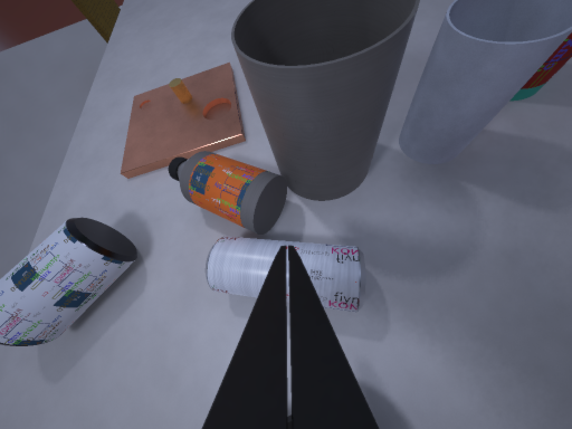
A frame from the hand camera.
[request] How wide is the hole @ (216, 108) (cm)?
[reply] 4.9 centimeters
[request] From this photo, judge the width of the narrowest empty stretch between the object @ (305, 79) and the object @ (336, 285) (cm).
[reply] 6.0 centimeters
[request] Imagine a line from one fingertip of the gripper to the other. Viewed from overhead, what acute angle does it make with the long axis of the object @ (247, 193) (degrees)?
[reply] 28 deg
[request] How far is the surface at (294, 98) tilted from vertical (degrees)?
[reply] 0 deg
